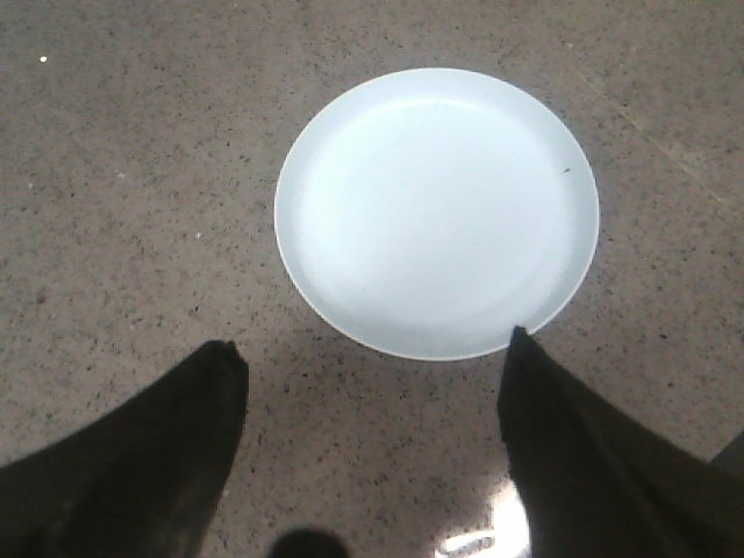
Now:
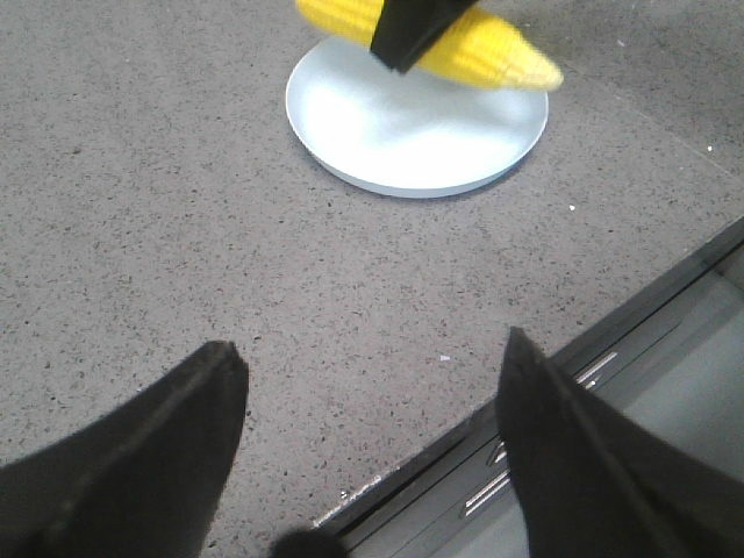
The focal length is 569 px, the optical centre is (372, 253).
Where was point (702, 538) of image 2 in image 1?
on the gripper
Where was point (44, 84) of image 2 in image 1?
out of view
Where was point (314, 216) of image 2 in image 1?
[323, 381]
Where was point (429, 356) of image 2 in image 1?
out of view
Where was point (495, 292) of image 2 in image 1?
hidden
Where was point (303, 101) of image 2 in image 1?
[296, 214]
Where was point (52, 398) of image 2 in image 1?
out of view
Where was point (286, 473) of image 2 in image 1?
out of view
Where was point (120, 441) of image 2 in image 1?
on the gripper
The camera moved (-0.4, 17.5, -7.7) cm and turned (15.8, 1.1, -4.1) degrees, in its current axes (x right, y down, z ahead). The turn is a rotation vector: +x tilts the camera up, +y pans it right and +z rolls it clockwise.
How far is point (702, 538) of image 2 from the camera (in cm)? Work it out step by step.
Match in image 1: it moves with the camera, so can't triangulate
Depth by eye ≈ 6.2 cm
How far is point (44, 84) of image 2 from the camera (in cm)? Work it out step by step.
Match in image 1: out of view, so can't triangulate
Depth by eye ≈ 44.3 cm
